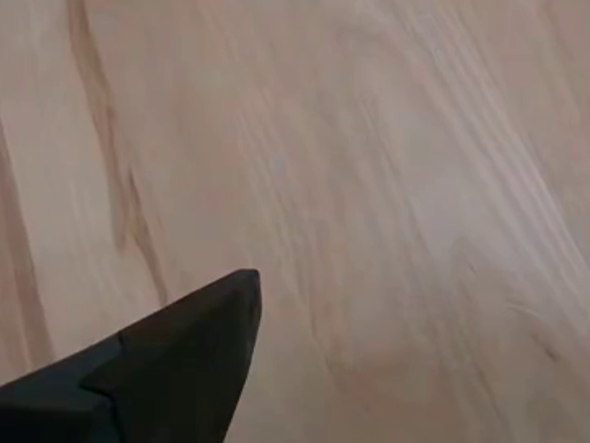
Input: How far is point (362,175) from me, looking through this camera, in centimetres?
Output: 18.8 cm
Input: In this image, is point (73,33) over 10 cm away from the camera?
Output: yes
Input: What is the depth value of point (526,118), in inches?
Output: 6.9 in
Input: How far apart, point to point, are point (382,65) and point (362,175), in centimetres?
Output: 4.4 cm
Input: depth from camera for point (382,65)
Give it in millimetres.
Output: 194 mm
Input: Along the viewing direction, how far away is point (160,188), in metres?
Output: 0.210 m
